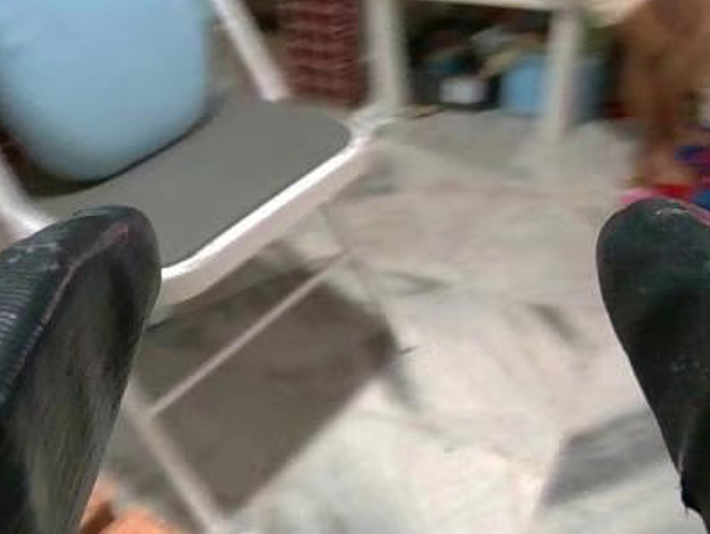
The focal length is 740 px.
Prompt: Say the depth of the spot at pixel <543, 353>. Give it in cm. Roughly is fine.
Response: 116 centimeters

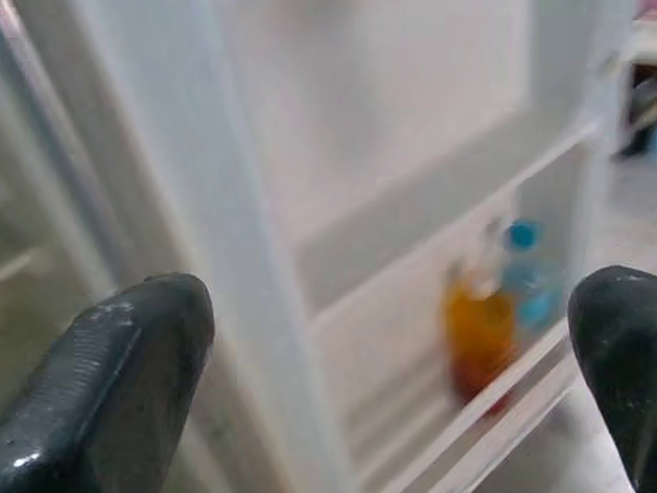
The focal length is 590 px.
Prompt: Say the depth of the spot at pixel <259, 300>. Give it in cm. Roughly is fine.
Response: 33 centimeters

